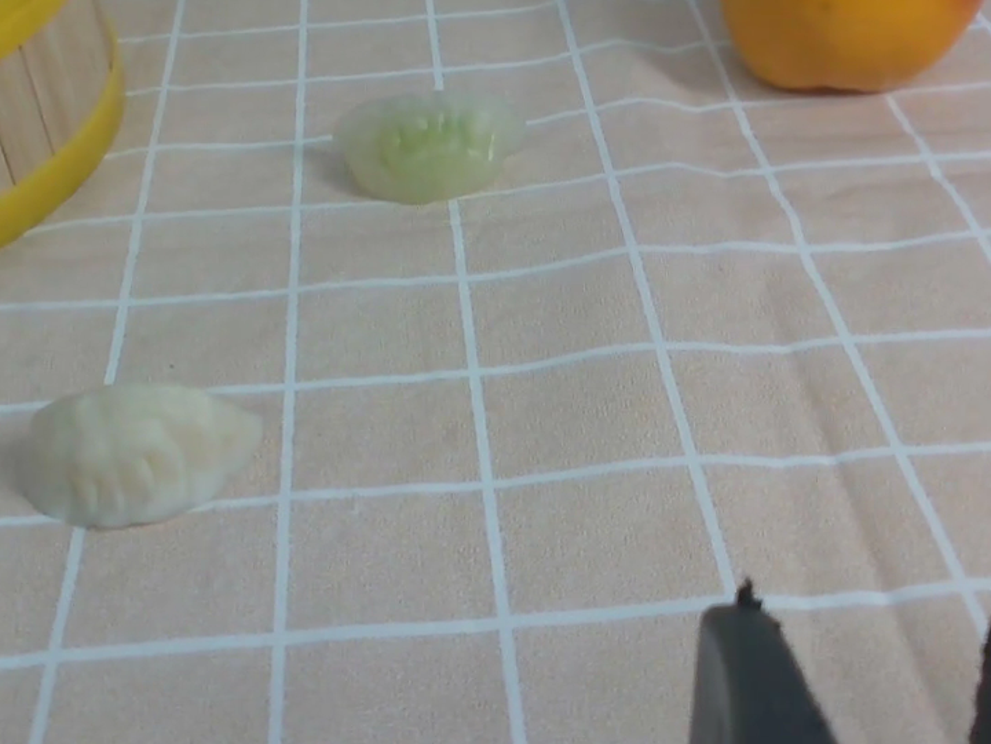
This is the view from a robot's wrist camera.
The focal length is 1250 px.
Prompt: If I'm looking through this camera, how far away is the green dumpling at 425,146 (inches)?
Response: Around 14.7 inches.

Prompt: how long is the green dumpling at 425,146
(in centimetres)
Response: Around 5.8 centimetres.

